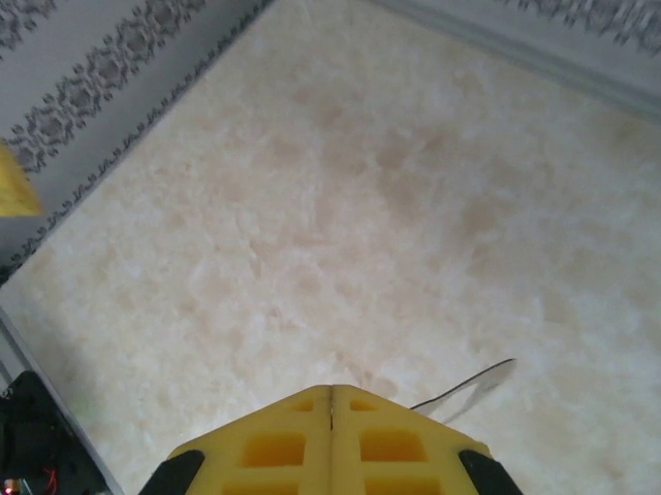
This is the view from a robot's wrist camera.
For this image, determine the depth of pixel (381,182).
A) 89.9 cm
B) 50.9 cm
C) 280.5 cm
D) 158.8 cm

B

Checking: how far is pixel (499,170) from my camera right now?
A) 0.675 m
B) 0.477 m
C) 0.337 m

B

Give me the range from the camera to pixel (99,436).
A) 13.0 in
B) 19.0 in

B

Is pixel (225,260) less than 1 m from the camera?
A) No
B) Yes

B

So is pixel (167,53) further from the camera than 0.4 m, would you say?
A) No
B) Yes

B

